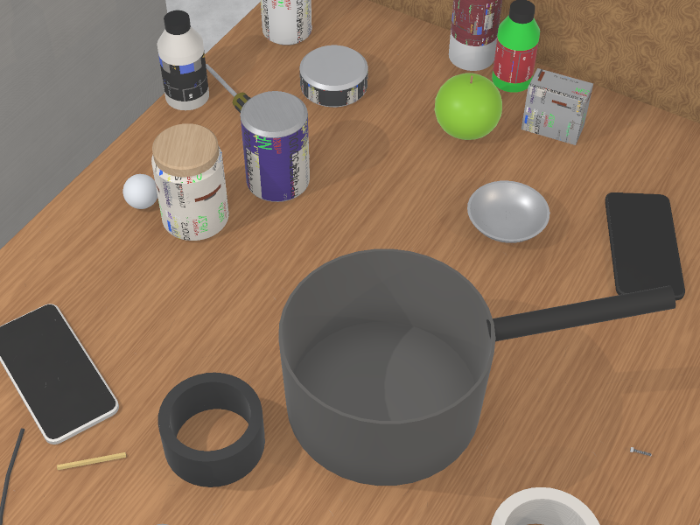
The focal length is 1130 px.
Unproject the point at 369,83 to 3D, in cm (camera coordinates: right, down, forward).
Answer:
(2.5, -22.7, 143.7)

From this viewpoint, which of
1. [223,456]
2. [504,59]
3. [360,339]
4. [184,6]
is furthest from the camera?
[184,6]

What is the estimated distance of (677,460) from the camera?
1.090 meters

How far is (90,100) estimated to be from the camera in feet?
5.704

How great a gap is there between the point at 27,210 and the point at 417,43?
652 millimetres

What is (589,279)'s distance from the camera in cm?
123.3

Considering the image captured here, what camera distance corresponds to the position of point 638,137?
4.515 feet

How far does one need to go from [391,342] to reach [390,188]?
0.734 feet

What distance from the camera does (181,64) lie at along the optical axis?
1.347 meters

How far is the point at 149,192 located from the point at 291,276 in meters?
0.190

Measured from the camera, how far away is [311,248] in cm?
125.9

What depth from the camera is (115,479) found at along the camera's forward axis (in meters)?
1.074

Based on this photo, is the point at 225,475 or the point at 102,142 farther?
the point at 102,142

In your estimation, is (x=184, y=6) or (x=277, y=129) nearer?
(x=277, y=129)

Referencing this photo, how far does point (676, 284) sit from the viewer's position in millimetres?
1219

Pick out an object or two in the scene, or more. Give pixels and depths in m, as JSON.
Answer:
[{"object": "phone", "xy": [54, 374], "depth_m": 1.140}]

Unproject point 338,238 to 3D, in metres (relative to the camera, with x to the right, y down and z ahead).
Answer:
(-0.013, -0.027, 1.270)

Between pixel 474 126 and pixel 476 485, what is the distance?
44.9cm
